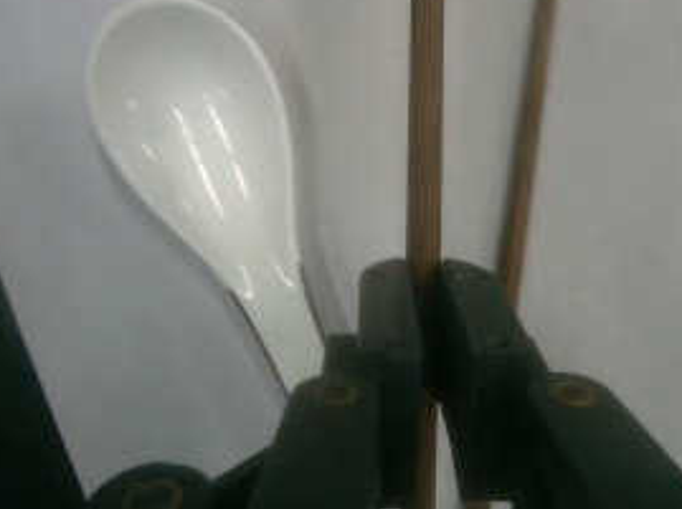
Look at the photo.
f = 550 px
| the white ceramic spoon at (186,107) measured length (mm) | 81 |
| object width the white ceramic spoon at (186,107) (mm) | 34 |
